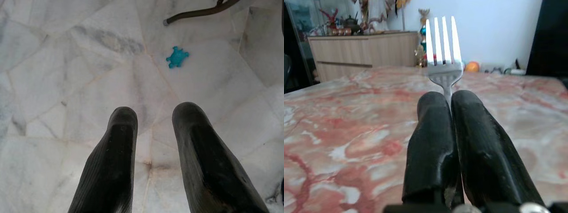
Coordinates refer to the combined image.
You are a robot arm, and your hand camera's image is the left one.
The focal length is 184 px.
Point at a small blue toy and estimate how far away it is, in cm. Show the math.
Pixel: (177, 56)
Edge pixels: (170, 68), (182, 48)
Span in pixels = sqrt((182 - 170)^2 + (68 - 48)^2) = 23 px
Physical span ≈ 9.6 cm
Depth = focal length * physical span / span in pixels = 184 * 9.6 / 23 = 76.8 cm
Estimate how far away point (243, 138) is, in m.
0.66
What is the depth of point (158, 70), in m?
0.77
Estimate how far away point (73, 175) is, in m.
0.77
